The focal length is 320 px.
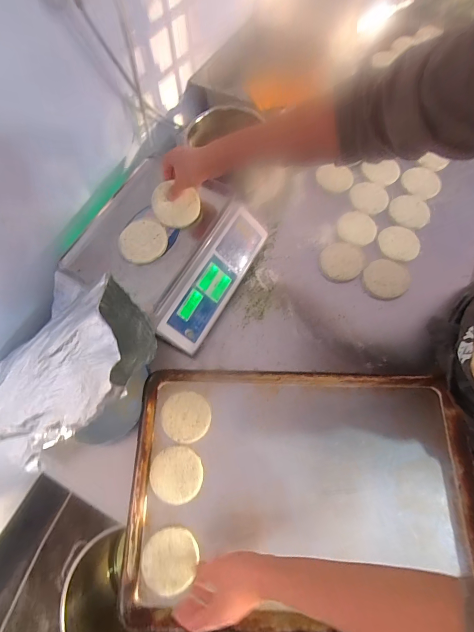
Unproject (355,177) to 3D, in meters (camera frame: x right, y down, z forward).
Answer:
(0.303, -0.352, 0.822)

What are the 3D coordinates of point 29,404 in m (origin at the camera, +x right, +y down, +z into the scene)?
(-0.354, 0.152, 0.551)

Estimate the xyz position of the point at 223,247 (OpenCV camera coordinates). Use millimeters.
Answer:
(-29, -148, 693)

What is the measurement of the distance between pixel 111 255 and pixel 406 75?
0.536m

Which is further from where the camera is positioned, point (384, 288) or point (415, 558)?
point (384, 288)

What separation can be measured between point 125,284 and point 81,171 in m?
0.283

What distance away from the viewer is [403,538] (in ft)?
1.887

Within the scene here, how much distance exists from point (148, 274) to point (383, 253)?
1.751 feet

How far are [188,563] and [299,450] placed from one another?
0.892 feet

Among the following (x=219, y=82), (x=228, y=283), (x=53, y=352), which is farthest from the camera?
(x=219, y=82)

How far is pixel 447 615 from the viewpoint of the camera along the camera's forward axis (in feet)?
1.099

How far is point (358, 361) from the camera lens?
0.682 m

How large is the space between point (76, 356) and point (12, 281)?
0.292 metres

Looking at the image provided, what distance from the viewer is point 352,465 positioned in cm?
61.6

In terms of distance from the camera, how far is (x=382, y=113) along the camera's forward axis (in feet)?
1.303

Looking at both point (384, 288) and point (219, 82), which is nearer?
point (384, 288)

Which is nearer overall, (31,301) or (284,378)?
(284,378)

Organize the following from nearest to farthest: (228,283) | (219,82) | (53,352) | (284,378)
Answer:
1. (53,352)
2. (284,378)
3. (228,283)
4. (219,82)

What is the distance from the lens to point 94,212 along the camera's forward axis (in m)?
0.721

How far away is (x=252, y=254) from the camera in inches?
29.14

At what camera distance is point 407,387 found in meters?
0.646

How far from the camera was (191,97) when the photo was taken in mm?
856

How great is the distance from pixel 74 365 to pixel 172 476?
27.3 cm
